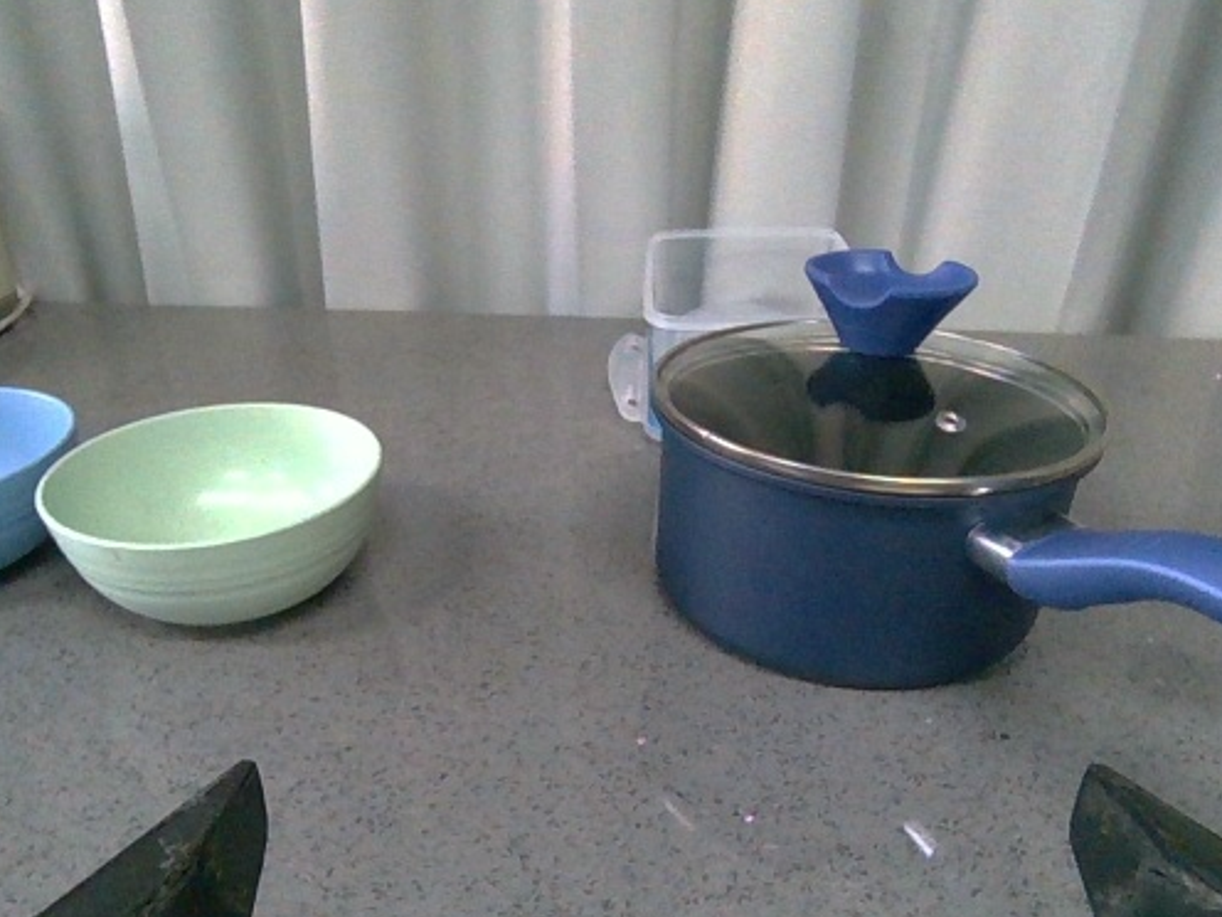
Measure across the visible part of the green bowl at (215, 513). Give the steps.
Physical size ≈ 12.4 cm
Edge pixels: (40, 515), (370, 515)
Size in pixels = 370 - 40 = 330 px
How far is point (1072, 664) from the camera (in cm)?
37.6
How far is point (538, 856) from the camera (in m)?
0.294
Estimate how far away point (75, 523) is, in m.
0.393
